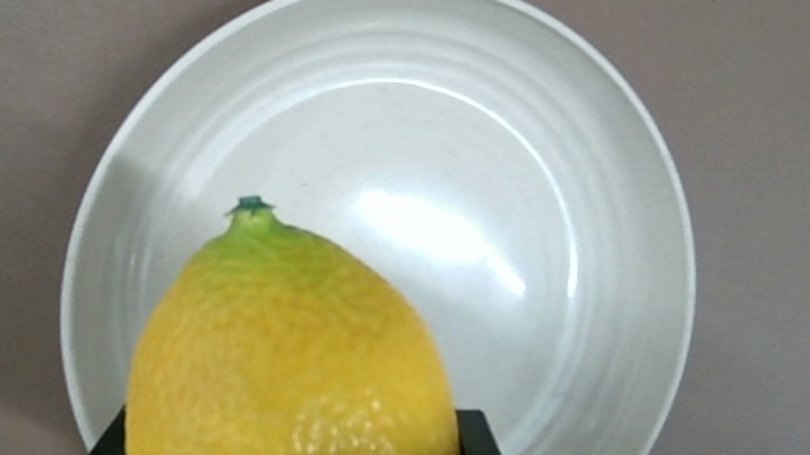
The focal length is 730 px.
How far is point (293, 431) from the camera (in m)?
0.112
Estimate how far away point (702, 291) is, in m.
0.275
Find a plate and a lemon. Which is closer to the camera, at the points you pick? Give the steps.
Plate: pixel (422, 120), depth ≈ 23.3 cm
Lemon: pixel (293, 425), depth ≈ 11.2 cm
Depths: 11.2 < 23.3
Closer: lemon
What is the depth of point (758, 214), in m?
0.279
